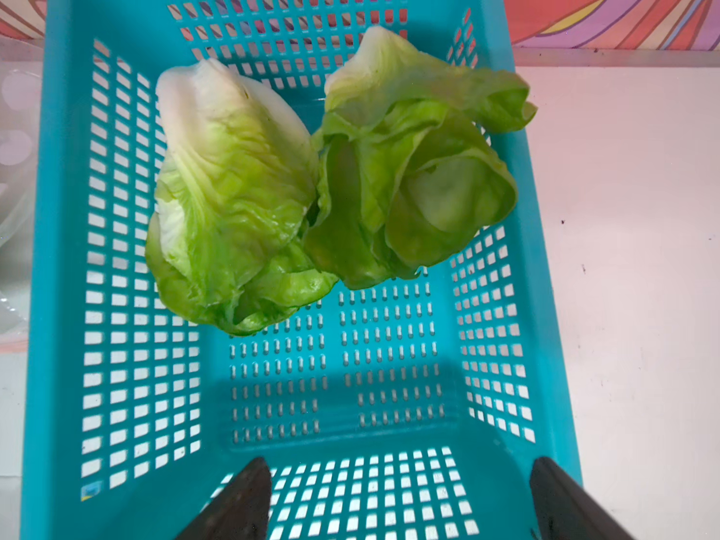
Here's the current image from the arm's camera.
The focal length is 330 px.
Input: Quick check: fingertips to the teal basket at [50, 352], along the approach axis, how far, in mm? A rough figure will do. Answer in a sentence.
Output: Along the gripper's pointing direction, the teal basket at [50, 352] lies ahead of the fingertips by 70 millimetres.
Input: Find the left/right offset of the teal basket at [50, 352] relative to the tips of the gripper. [mm] A rough figure will do. Answer in a sentence.
Output: Taken left-right from the claw, the teal basket at [50, 352] is located 178 millimetres to the left.
